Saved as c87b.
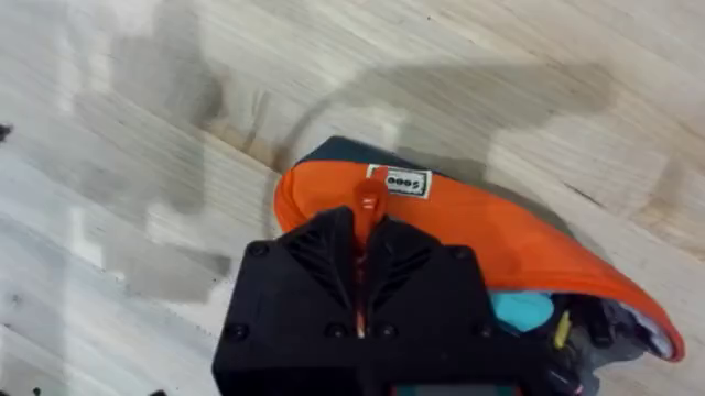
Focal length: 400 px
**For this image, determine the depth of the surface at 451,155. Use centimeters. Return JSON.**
{"result_cm": 26.6}

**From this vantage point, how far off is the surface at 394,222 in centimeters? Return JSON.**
{"result_cm": 18.6}

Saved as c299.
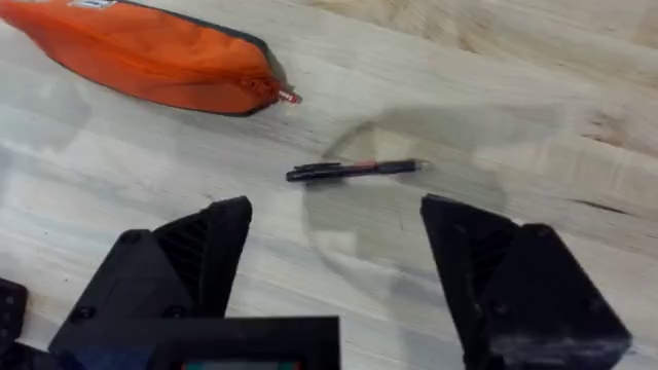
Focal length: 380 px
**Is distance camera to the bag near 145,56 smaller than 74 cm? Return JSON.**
{"result": true}

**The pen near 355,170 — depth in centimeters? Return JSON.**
{"result_cm": 36.8}

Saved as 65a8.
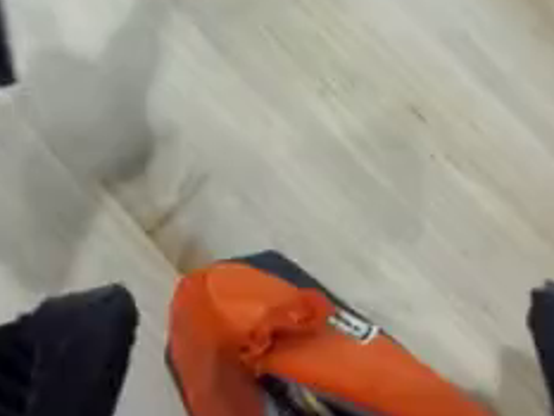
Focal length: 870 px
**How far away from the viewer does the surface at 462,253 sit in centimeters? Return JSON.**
{"result_cm": 43.0}

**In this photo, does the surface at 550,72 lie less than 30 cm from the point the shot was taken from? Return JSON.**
{"result": false}

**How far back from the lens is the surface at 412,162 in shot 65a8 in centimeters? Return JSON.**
{"result_cm": 44.4}

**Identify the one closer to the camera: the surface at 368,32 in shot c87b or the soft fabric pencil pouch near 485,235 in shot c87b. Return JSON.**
{"result": "soft fabric pencil pouch near 485,235 in shot c87b"}

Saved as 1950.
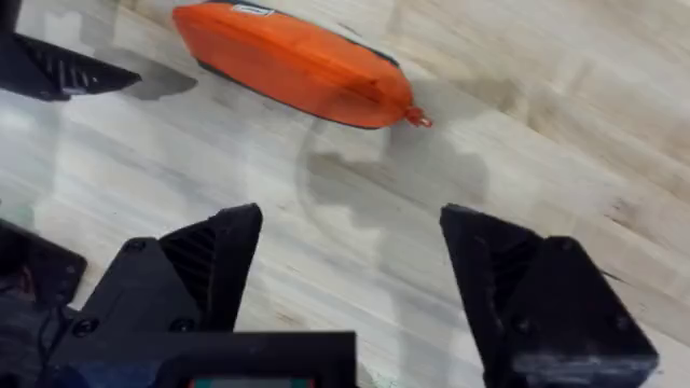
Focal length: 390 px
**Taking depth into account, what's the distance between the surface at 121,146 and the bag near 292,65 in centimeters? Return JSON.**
{"result_cm": 24.0}

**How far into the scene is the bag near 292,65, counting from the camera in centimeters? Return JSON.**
{"result_cm": 34.9}

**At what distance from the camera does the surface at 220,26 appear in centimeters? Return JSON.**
{"result_cm": 34.1}

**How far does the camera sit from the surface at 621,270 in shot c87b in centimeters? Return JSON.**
{"result_cm": 26.6}

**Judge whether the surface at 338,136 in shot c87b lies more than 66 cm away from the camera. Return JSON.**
{"result": false}

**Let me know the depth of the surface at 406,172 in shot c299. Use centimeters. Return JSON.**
{"result_cm": 36.4}

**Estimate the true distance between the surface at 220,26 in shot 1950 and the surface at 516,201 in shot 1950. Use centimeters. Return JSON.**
{"result_cm": 35.7}

